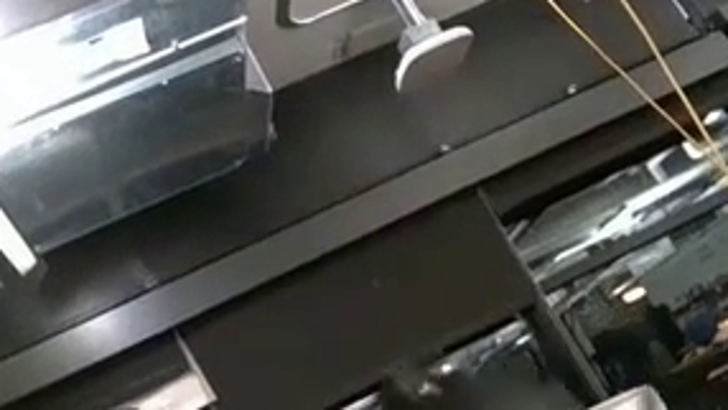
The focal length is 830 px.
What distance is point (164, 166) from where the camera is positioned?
3801mm

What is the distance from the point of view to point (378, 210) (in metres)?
3.954

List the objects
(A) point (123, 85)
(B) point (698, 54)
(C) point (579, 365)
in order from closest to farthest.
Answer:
1. (A) point (123, 85)
2. (C) point (579, 365)
3. (B) point (698, 54)

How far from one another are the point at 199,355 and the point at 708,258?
2420 millimetres

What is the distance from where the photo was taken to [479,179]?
4.078 meters

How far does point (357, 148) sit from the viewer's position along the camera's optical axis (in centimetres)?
413.6

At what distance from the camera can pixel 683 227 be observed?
13.464ft

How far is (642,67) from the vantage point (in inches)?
173.29

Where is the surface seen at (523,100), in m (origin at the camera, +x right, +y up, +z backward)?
(0.778, 0.509, -4.301)

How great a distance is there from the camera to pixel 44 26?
2.764 meters

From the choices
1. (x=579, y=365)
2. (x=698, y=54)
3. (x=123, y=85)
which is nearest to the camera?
(x=123, y=85)

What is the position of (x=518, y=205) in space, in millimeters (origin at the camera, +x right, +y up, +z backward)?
(733, -10, -4120)

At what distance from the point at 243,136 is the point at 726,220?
91.94 inches

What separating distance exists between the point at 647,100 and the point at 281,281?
203.7 cm

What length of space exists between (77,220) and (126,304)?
472 mm

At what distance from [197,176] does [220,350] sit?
2.935 ft

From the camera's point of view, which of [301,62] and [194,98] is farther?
[301,62]

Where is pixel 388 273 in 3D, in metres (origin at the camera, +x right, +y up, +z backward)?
(0.104, -0.322, -3.819)

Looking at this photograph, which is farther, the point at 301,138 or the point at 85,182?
the point at 301,138

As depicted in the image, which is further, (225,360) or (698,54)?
(698,54)

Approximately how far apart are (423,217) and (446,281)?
333mm

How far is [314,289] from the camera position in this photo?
376.6 cm

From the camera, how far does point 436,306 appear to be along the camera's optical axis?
3.773 metres
